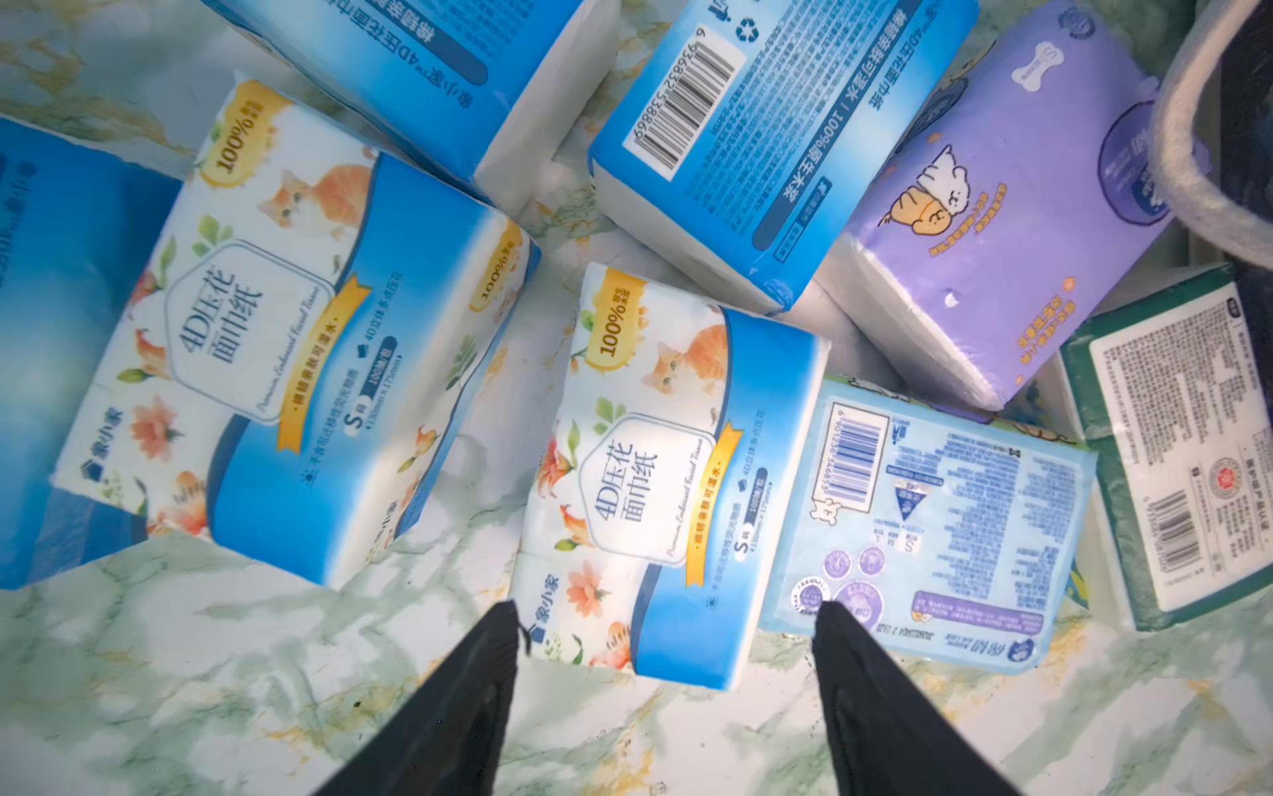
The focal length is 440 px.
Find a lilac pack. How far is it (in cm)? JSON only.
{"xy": [1010, 211], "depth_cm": 16.8}
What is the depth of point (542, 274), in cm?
21.0
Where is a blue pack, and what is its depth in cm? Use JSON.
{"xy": [753, 131], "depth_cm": 15.3}
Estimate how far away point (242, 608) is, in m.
0.20
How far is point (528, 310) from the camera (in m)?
0.21
